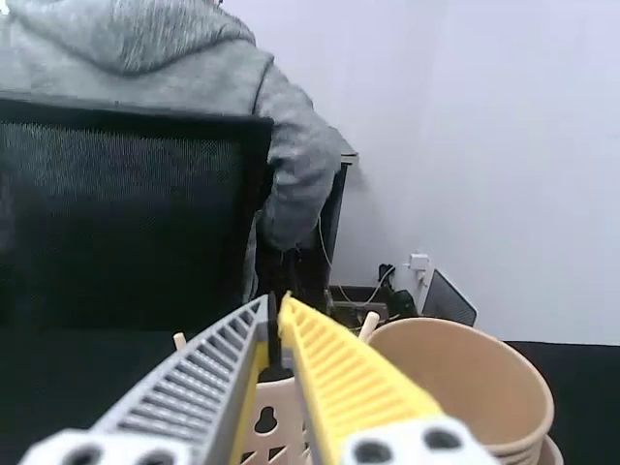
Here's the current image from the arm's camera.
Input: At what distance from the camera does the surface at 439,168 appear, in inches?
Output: Maybe 57.4 inches.
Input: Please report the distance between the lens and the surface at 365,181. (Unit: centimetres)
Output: Roughly 172.0 centimetres.
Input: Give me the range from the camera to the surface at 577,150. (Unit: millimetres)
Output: It's 905 millimetres away.
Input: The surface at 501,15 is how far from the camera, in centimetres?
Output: Close to 112.6 centimetres.
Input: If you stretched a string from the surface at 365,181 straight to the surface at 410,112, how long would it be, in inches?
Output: Roughly 11.8 inches.
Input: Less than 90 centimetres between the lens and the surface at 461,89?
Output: No.
